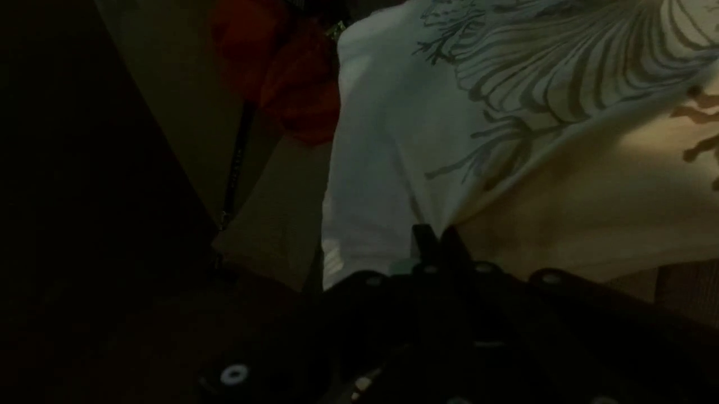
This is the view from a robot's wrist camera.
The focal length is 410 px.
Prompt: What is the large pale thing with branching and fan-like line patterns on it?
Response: It is a piece of printed fabric or a fabric item with a sea-themed design.

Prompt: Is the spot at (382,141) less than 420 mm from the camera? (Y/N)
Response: Y.

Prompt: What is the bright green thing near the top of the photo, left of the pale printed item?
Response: The thing there isn't green; it is red.

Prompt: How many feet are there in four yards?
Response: There are 12 feet in four yards.

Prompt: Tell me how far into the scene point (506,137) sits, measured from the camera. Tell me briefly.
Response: Roughly 178 mm from the viewpoint.

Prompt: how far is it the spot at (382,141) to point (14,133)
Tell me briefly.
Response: Roughly 1304 mm in a straight line.

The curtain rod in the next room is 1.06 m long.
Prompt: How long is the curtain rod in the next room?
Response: 1.06 m

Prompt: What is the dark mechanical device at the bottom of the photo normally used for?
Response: Gripping and holding things

